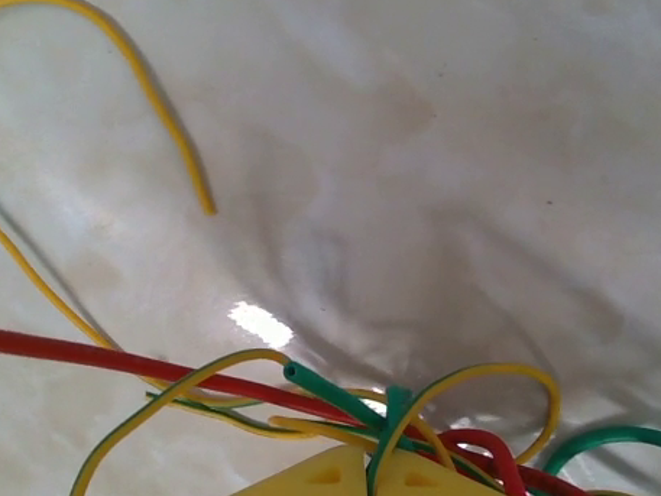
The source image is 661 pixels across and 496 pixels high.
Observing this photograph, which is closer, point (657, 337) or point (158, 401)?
point (657, 337)

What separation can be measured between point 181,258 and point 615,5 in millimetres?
96

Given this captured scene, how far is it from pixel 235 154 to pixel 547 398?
0.08m

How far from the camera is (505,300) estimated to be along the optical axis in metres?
0.11

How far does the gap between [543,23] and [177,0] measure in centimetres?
6.8

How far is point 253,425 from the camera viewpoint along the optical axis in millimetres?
130

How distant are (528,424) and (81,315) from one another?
0.10 meters

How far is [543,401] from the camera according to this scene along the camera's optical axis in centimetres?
11.1

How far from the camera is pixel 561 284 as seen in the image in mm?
105

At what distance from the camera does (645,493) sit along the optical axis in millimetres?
110

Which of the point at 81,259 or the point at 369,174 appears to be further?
the point at 81,259

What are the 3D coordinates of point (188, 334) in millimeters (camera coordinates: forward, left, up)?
(129, 32, -19)

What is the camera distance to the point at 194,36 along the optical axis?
113 millimetres

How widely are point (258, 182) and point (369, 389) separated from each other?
0.05m

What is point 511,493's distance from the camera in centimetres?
9.5

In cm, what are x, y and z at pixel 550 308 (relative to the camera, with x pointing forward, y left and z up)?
(10.7, -4.2, -1.2)

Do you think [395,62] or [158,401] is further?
[158,401]

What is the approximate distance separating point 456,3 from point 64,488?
148 mm

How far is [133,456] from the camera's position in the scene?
5.57 inches

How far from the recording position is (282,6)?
107mm

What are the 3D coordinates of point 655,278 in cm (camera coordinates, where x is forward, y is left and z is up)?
(10.1, -6.0, -0.6)
